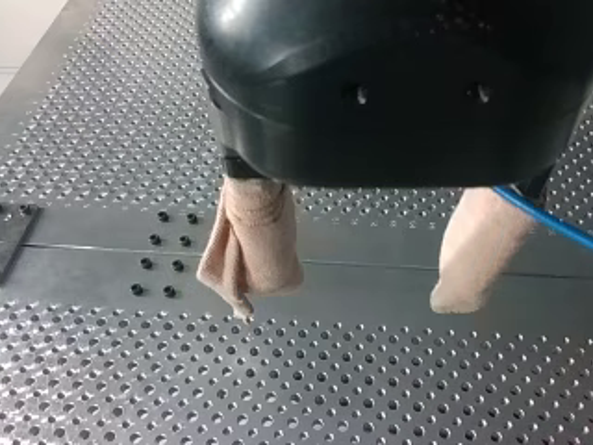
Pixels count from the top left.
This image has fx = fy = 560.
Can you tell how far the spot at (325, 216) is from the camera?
roughly 23.2 inches

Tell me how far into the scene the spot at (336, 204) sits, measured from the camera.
roughly 23.7 inches

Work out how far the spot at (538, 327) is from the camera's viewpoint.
roughly 19.2 inches

